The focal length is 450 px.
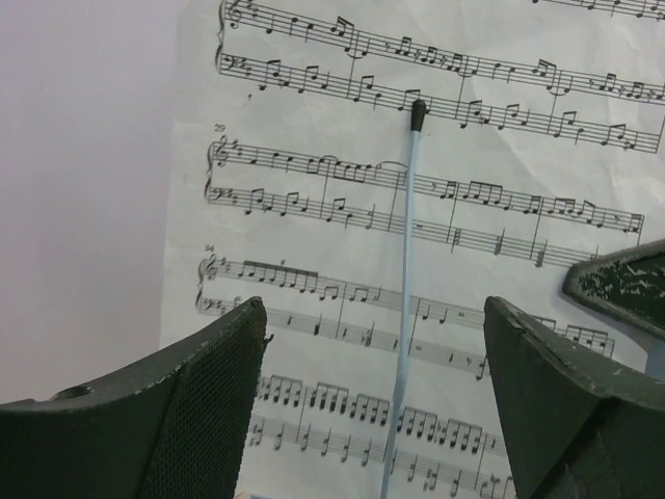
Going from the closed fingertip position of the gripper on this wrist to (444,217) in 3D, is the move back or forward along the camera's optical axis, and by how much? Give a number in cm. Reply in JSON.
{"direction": "forward", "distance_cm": 3.9}

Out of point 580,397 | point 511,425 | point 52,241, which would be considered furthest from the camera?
point 52,241

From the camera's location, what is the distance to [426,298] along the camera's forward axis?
7.69 inches

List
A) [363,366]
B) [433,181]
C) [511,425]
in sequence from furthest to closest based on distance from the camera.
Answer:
[363,366]
[433,181]
[511,425]

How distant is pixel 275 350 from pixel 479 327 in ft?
0.305

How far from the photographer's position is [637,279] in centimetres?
16.4

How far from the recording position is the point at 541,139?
17.6 centimetres

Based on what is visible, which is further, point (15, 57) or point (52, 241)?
point (52, 241)

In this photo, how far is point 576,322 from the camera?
182 mm

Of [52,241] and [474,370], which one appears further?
[52,241]

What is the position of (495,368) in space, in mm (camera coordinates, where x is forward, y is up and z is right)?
(130, -36, 49)

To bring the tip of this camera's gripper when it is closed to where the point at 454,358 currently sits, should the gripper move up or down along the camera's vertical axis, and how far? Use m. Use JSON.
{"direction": "down", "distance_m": 0.030}

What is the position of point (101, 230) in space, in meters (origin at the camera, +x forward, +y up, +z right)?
(0.367, 0.015, -0.179)

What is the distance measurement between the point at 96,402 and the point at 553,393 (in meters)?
0.081

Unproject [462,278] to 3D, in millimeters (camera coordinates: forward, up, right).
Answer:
(191, -12, 57)

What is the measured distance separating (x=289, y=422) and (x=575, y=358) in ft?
0.518

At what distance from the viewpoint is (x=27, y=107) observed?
0.342 metres

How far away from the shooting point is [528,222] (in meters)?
0.182

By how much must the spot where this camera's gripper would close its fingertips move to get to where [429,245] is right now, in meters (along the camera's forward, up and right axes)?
(0.042, 0.021, 0.028)

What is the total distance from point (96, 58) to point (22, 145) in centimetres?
8.6

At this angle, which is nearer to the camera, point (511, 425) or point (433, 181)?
point (511, 425)

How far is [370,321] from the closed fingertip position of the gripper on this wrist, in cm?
5.5

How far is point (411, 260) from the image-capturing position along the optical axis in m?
0.193

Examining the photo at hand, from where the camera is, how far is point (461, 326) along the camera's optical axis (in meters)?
0.196

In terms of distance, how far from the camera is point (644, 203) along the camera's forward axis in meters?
0.173

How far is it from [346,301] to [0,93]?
307 millimetres

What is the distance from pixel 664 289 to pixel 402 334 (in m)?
0.107
